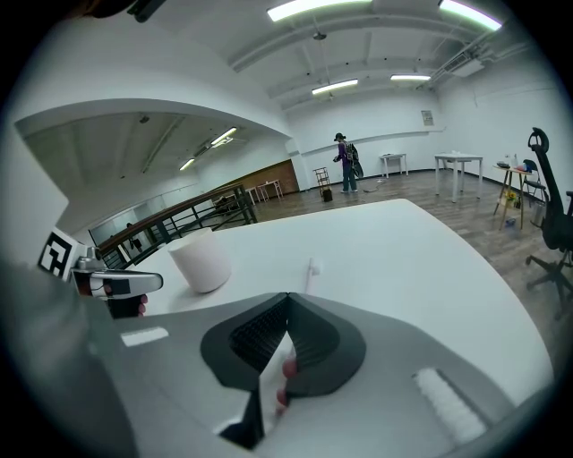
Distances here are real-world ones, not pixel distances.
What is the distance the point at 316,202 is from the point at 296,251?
3.24 metres

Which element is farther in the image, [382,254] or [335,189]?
[335,189]

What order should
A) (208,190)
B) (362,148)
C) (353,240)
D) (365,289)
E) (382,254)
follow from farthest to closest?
(208,190)
(362,148)
(353,240)
(382,254)
(365,289)

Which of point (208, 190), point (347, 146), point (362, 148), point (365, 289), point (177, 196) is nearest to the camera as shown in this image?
point (365, 289)

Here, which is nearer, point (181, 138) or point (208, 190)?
point (181, 138)

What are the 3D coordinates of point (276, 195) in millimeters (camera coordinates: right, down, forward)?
(-572, -1433, 5800)

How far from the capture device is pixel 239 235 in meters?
0.42

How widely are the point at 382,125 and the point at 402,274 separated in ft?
17.93

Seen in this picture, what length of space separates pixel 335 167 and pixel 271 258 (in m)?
5.13

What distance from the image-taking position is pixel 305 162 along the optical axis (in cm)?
477.9

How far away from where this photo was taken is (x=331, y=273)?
0.18 metres

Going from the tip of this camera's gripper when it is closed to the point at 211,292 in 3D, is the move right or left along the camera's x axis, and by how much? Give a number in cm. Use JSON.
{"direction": "left", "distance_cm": 12.9}

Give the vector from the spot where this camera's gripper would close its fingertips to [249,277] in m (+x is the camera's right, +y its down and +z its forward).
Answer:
(-0.062, 0.032, 0.113)

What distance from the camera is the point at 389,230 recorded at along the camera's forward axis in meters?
0.21

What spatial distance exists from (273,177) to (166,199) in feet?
16.11

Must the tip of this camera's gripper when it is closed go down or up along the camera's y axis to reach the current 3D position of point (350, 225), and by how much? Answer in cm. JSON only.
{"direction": "up", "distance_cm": 5.8}

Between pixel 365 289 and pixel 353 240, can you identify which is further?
pixel 353 240

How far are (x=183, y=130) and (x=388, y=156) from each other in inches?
253.86

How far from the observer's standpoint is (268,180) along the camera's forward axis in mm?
5643

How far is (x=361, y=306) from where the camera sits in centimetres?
11.9

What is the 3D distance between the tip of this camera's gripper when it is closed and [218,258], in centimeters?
16.0

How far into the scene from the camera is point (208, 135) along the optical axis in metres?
3.95

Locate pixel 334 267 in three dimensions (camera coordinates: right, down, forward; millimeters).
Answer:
(65, 56, 186)

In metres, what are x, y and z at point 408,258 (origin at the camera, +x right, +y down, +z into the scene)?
(0.161, 0.042, 0.145)

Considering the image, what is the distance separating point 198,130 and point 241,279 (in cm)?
542.3

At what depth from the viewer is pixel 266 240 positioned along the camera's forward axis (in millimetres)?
336

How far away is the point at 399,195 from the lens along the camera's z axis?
7.427 ft
